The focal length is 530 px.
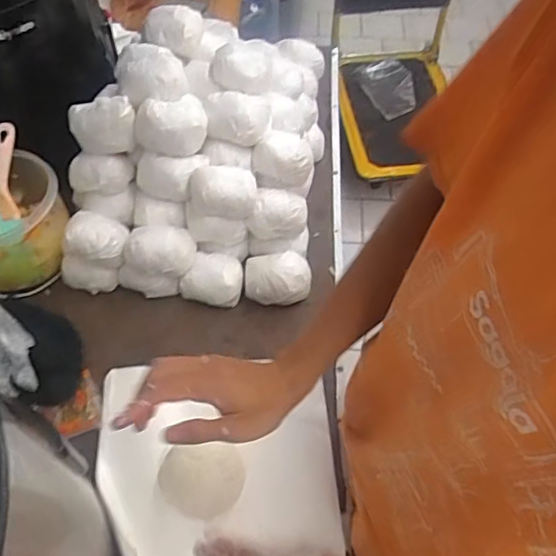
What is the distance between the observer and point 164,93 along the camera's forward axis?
2.363 feet

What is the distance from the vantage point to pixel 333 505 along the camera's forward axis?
62.5 centimetres

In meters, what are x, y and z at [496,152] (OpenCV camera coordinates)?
(0.124, -0.071, 0.301)

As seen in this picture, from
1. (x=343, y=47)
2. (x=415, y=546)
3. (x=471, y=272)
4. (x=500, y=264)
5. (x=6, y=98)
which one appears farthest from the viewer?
(x=343, y=47)

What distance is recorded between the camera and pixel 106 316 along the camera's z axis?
0.753m

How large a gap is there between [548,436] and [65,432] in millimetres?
567

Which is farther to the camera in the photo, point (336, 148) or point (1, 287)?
point (336, 148)

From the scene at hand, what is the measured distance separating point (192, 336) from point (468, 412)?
461mm

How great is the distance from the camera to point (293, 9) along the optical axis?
2319 mm

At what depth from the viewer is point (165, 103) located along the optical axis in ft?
2.344

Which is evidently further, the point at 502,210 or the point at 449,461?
the point at 449,461

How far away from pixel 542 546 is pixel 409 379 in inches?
6.17

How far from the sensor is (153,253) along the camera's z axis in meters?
0.705

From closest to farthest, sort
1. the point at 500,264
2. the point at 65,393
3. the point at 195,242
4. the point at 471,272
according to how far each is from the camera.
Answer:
1. the point at 500,264
2. the point at 471,272
3. the point at 65,393
4. the point at 195,242

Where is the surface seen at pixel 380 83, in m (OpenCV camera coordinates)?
(0.418, -0.795, 2.172)

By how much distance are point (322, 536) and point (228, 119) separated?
1.794 feet

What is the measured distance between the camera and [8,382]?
0.654 metres

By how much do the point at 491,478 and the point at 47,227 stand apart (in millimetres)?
644

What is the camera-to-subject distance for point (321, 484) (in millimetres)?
636

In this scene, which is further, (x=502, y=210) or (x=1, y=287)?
(x=1, y=287)

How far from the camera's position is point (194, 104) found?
0.746 metres

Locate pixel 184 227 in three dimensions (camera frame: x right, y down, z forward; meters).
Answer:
(-0.134, -0.072, 0.757)

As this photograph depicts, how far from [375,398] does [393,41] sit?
2.608 meters
